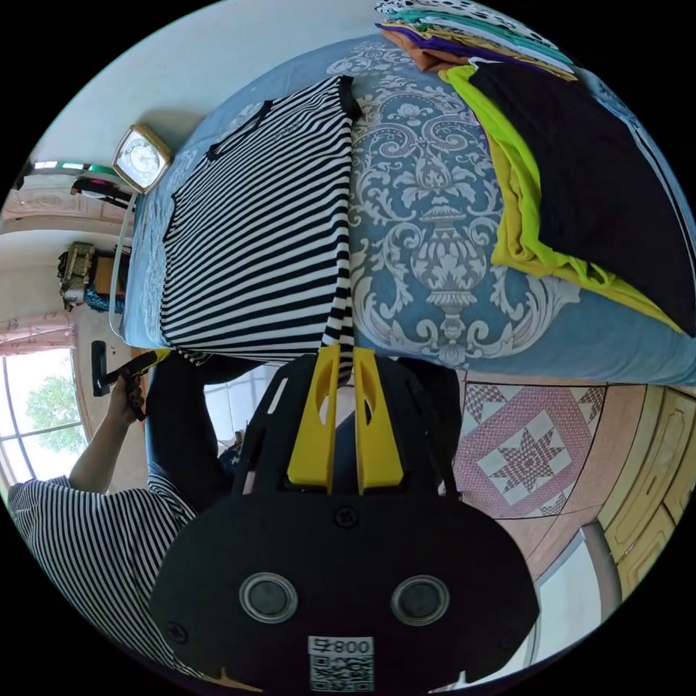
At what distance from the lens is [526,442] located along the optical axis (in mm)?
721

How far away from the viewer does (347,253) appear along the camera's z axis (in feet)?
0.904

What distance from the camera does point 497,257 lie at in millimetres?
193

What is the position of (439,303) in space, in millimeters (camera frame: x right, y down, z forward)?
(107, -53, 229)

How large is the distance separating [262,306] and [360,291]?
183mm

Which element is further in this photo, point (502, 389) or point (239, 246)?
point (502, 389)

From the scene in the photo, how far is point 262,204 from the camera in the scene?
0.348m

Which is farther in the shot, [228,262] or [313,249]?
[228,262]

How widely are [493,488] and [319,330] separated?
119.6cm

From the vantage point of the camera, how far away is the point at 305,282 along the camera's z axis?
1.005 ft

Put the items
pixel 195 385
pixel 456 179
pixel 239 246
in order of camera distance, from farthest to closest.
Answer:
pixel 195 385 → pixel 239 246 → pixel 456 179

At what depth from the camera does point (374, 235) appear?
0.263 m

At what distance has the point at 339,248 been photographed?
0.278 metres

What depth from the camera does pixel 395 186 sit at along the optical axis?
249 millimetres

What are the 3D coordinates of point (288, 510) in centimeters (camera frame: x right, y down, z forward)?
(-1.6, 4.3, 4.4)

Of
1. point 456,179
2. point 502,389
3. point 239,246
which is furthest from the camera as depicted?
point 502,389

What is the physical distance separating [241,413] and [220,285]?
138.6 centimetres

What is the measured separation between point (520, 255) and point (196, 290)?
0.628m

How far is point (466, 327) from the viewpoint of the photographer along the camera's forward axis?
0.727ft

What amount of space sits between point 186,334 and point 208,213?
34.1 cm

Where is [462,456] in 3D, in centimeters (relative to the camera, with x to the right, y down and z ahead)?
(55.9, 52.1, 84.9)

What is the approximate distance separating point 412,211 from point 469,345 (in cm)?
19.0

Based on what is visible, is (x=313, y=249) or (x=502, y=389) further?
(x=502, y=389)
